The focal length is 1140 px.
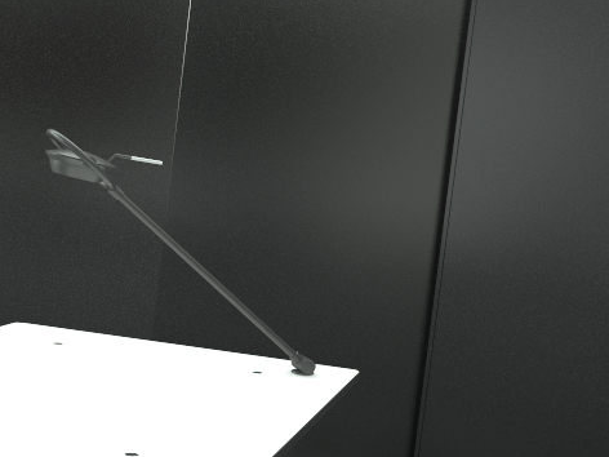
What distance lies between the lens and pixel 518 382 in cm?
364

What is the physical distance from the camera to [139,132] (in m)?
3.87

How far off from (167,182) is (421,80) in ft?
3.01

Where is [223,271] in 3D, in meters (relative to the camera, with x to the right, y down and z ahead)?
(-0.26, 0.14, 3.65)

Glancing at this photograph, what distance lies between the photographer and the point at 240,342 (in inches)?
145

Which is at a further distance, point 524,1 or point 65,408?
point 524,1

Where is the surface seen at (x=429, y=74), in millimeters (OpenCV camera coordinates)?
(402, -498, 3679)

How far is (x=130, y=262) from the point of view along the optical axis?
3901 mm

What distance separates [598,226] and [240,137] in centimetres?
115

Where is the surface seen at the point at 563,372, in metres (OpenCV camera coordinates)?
(0.81, 0.45, 3.61)

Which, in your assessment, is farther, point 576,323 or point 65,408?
point 576,323

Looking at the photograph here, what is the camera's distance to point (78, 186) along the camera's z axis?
393cm

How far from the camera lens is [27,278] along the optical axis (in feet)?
13.1

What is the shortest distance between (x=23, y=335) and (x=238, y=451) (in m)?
0.78

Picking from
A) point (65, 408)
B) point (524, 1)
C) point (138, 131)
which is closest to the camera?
point (65, 408)

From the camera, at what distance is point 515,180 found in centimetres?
360

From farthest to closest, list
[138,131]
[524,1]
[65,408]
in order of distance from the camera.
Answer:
1. [138,131]
2. [524,1]
3. [65,408]

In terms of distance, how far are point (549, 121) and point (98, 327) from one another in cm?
166

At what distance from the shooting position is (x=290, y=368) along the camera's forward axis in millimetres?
2087

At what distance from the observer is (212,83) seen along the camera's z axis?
359cm

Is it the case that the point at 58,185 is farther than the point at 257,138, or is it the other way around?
the point at 58,185

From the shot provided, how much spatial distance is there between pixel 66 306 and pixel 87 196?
389mm

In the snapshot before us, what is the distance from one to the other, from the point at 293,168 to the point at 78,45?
35.4 inches
